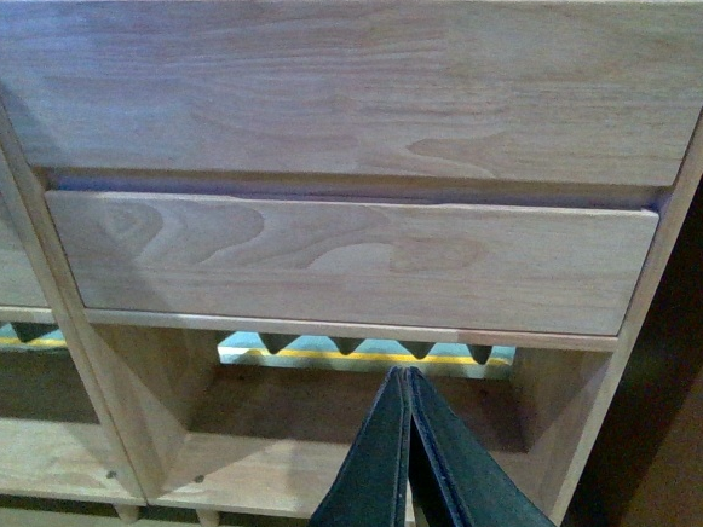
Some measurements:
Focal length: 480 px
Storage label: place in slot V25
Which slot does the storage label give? The label gives slot V25.
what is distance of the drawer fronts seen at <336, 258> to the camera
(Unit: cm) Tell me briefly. 44.4 cm.
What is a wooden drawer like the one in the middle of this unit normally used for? It is normally used for storing things out of sight.
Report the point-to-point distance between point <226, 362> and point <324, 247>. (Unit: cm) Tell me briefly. ~59.5 cm
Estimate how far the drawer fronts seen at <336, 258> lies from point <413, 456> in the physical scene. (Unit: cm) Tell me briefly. My estimate is 36.4 cm.
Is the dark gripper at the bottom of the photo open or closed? It looks closed.
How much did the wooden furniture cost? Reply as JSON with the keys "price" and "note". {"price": null, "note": "The photo can't show what the furniture cost."}
